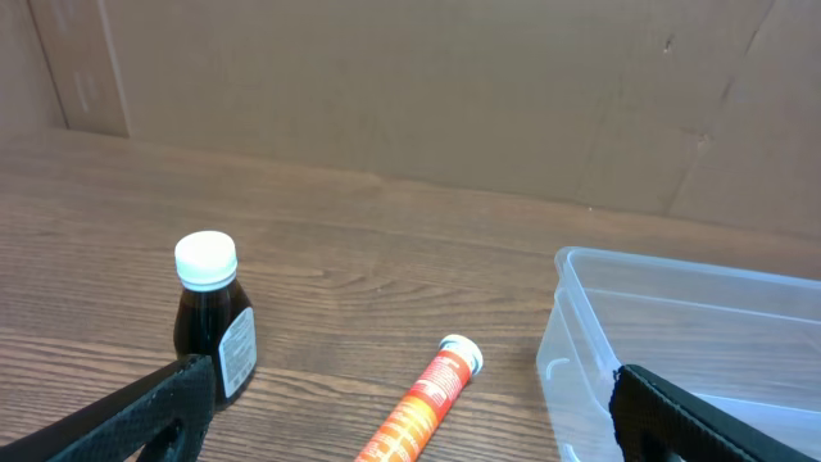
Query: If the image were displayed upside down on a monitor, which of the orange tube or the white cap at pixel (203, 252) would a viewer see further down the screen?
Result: the white cap
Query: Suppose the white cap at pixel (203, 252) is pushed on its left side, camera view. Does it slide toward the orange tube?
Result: yes
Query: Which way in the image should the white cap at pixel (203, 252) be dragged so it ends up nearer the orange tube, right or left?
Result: right
